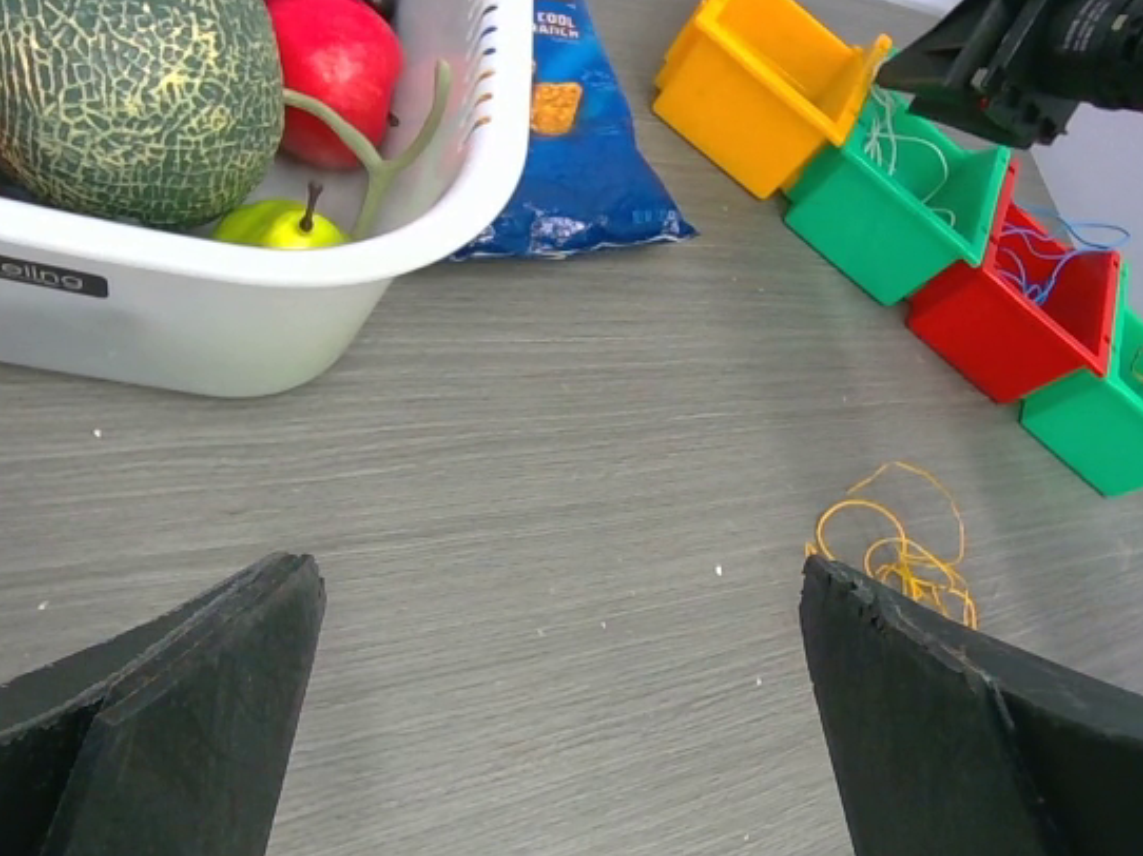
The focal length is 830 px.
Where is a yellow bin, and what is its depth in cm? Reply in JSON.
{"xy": [760, 85], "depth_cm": 51.6}
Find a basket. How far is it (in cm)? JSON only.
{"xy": [874, 218], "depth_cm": 55.0}
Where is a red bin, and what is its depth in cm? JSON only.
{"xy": [1013, 344], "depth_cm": 57.4}
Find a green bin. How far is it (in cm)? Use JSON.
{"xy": [1112, 426], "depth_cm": 58.7}
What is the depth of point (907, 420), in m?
0.57
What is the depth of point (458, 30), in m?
0.34
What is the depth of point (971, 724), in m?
0.09
